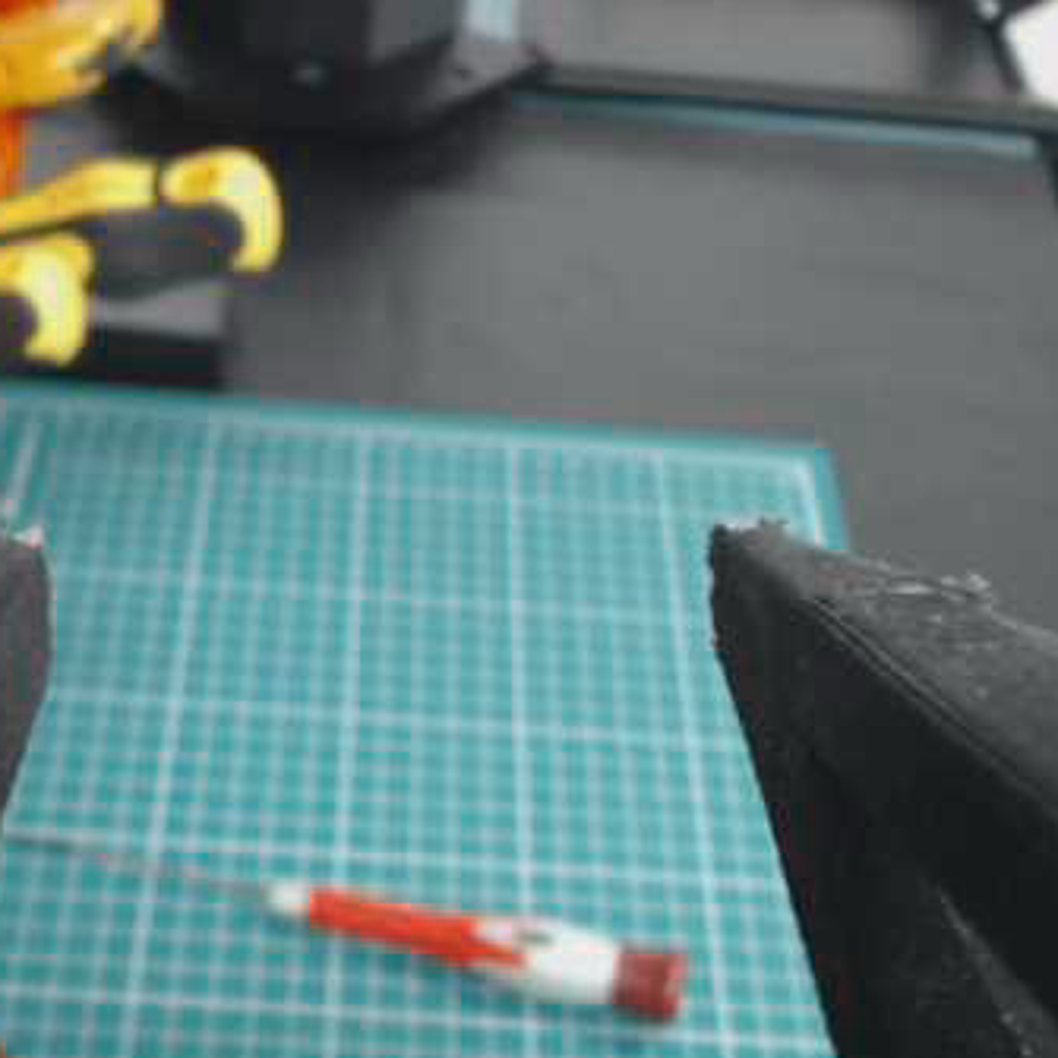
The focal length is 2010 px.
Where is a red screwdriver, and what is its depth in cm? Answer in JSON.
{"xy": [547, 958], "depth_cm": 50.4}
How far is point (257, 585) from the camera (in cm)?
61.5
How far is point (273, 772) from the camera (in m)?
0.559
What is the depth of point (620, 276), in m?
0.791
